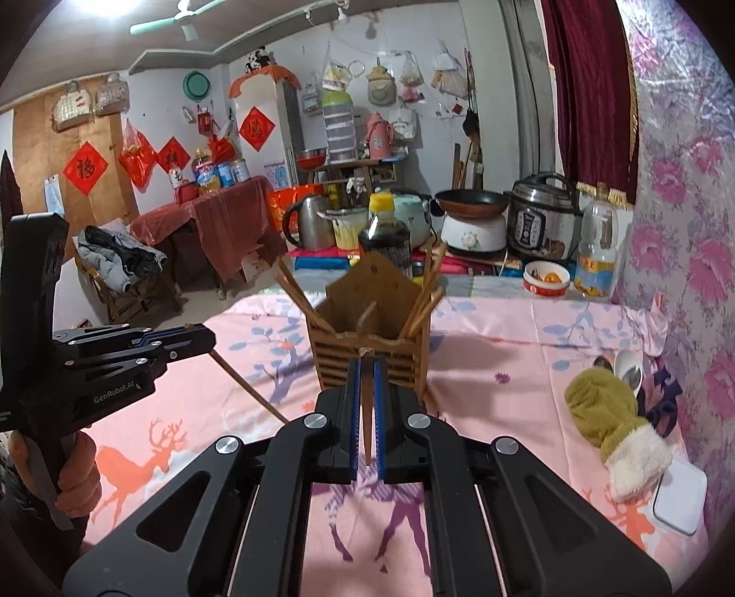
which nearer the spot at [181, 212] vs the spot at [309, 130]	the spot at [181, 212]
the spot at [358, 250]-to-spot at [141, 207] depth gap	29 inches
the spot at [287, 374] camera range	17 inches
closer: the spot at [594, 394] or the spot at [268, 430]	the spot at [594, 394]
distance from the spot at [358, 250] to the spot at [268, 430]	32 inches
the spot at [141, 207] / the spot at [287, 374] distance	97 inches
